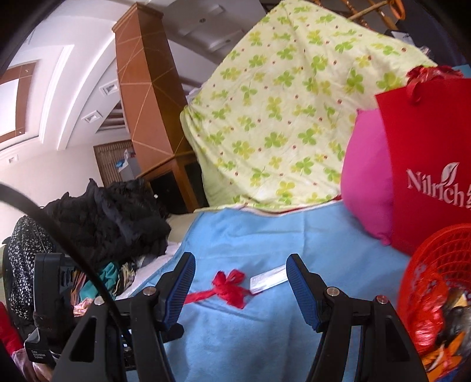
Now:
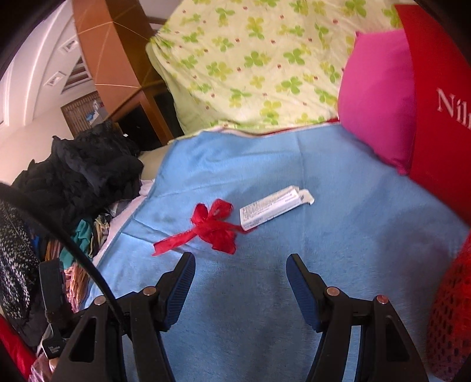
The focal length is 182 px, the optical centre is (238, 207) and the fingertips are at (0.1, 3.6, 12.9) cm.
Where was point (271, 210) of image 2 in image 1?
[274, 280]
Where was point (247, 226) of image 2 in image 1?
[254, 291]
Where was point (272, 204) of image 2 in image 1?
[275, 275]
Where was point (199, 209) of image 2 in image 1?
[219, 276]
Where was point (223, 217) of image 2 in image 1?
[237, 283]
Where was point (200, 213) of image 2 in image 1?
[220, 278]
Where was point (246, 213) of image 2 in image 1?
[255, 281]
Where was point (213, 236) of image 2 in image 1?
[228, 295]
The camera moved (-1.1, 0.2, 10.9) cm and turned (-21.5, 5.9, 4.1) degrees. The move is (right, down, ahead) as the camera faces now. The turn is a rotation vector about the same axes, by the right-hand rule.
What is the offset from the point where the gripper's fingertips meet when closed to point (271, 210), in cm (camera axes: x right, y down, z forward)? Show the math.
Same point in image 1: (274, 280)
Lens distortion: too large to triangulate
Depth ≈ 28.2 cm
Right of the camera ≈ 5.2 cm
Down from the camera ≈ 0.6 cm
From the fingertips = (right, down, depth) - fingertips = (5.2, 0.6, 28.2) - (0.1, 3.6, 12.9) = (5.1, -3.0, 15.3) cm
Between the fingers? no
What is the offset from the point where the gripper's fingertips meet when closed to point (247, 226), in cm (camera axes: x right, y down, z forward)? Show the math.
Same point in image 1: (254, 291)
Lens distortion: too large to triangulate
Depth ≈ 29.2 cm
Right of the camera ≈ 1.4 cm
Down from the camera ≈ 3.2 cm
From the fingertips = (right, down, depth) - fingertips = (1.4, 3.2, 29.2) - (0.1, 3.6, 12.9) = (1.3, -0.4, 16.3) cm
Between the fingers? no
